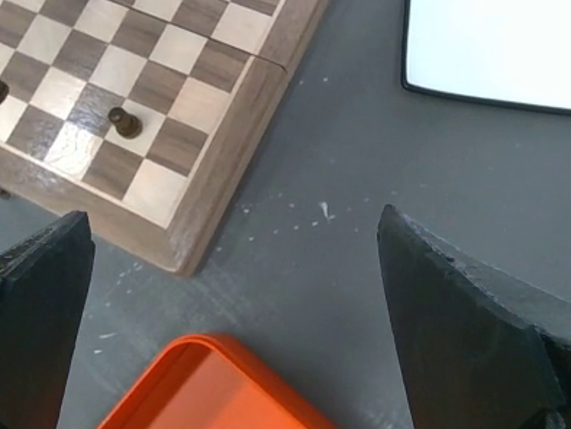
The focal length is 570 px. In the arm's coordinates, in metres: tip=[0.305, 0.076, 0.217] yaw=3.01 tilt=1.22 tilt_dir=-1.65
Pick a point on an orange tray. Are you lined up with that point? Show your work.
Orange tray: at (210, 421)
Going straight down, the gripper lands at: (280, 294)
Gap right in the picture ≈ -0.041 m
Gap up in the picture ≈ -0.070 m
Picture right, in the arm's axes = (cos(yaw), sin(yaw)) = (cos(3.01), sin(3.01)) = (-0.991, 0.131)
Picture up, in the arm's axes = (-sin(yaw), cos(yaw)) = (-0.131, -0.991)
Move = gap right · picture right + gap up · picture up = -0.041 · (-0.991, 0.131) + (-0.070) · (-0.131, -0.991) = (0.050, 0.064) m
Goal = tip + move = (0.305, 0.076) + (0.050, 0.064) = (0.355, 0.140) m
Distance to move = √(0.050² + 0.064²) = 0.081 m
Lined up (within 0.02 m)? 0.081 ≥ 0.02, so no
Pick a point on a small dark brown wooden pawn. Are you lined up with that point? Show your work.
Small dark brown wooden pawn: at (126, 123)
Going straight down, the gripper lands at: (280, 294)
Gap right in the picture ≈ -0.092 m
Gap up in the picture ≈ 0.100 m
Picture right, in the arm's axes = (cos(yaw), sin(yaw)) = (cos(3.01), sin(3.01)) = (-0.991, 0.131)
Picture up, in the arm's axes = (-sin(yaw), cos(yaw)) = (-0.131, -0.991)
Move = gap right · picture right + gap up · picture up = -0.092 · (-0.991, 0.131) + 0.100 · (-0.131, -0.991) = (0.078, -0.111) m
Goal = tip + move = (0.305, 0.076) + (0.078, -0.111) = (0.383, -0.035) m
Distance to move = √(0.078² + (-0.111)²) = 0.136 m
Lined up (within 0.02 m)? 0.136 ≥ 0.02, so no
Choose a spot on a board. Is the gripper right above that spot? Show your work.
Board: at (142, 0)
Going straight down, the gripper lands at: (280, 294)
Gap right in the picture ≈ -0.090 m
Gap up in the picture ≈ 0.192 m
Picture right, in the arm's axes = (cos(yaw), sin(yaw)) = (cos(3.01), sin(3.01)) = (-0.991, 0.131)
Picture up, in the arm's axes = (-sin(yaw), cos(yaw)) = (-0.131, -0.991)
Move = gap right · picture right + gap up · picture up = -0.090 · (-0.991, 0.131) + 0.192 · (-0.131, -0.991) = (0.064, -0.202) m
Goal = tip + move = (0.305, 0.076) + (0.064, -0.202) = (0.369, -0.126) m
Distance to move = √(0.064² + (-0.202)²) = 0.212 m
Lined up (within 0.02 m)? 0.212 ≥ 0.02, so no
